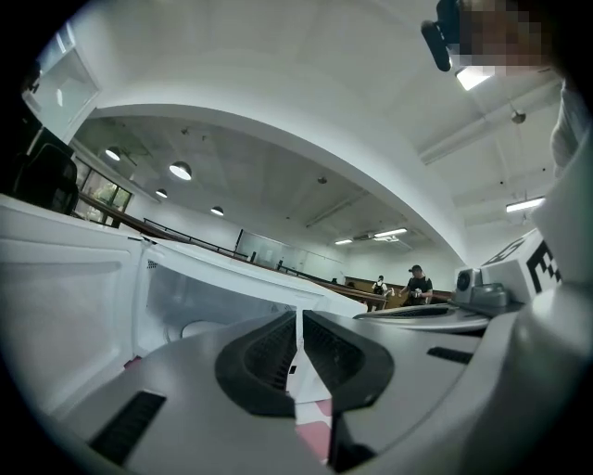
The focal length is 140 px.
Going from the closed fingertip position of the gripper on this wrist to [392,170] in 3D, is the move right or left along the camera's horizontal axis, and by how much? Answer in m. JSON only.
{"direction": "right", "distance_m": 1.184}

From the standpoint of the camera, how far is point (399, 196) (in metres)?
1.443

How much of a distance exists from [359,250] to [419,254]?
2443 mm

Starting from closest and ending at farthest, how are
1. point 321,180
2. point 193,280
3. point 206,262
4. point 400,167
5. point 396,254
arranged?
point 206,262 → point 193,280 → point 400,167 → point 321,180 → point 396,254

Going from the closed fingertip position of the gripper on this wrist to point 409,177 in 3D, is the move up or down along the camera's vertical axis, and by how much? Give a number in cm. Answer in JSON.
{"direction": "up", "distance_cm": 97.0}

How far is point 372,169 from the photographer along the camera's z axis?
1.349 meters

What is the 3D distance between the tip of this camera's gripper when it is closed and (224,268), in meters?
0.158

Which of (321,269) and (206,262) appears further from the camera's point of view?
(321,269)

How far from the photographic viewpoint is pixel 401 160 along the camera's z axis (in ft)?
5.274

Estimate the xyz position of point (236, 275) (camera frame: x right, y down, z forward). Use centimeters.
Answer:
(-9.9, 5.4, 21.1)

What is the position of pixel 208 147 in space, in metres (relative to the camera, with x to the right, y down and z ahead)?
(-2.243, -2.337, 2.726)

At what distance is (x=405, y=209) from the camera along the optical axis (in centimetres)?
156.4

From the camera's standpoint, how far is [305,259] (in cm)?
528.2

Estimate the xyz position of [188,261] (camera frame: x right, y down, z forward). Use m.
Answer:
(-0.174, 0.031, 0.187)

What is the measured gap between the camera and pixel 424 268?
3619 millimetres

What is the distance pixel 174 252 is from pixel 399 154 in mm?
2573

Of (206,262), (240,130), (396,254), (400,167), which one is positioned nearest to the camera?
(206,262)

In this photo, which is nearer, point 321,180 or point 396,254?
point 321,180

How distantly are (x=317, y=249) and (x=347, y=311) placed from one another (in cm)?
528.0

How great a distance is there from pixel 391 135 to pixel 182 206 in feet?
21.382

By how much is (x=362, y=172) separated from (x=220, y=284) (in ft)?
5.063

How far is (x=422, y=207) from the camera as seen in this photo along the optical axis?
1.621 meters

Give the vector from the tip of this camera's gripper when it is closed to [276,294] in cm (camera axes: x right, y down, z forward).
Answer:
(-4.6, 3.7, 11.9)

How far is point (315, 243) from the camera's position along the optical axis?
18.068 ft

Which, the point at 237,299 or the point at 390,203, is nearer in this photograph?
the point at 237,299

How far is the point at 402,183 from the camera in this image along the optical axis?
152.1cm

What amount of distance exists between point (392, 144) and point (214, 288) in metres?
2.576
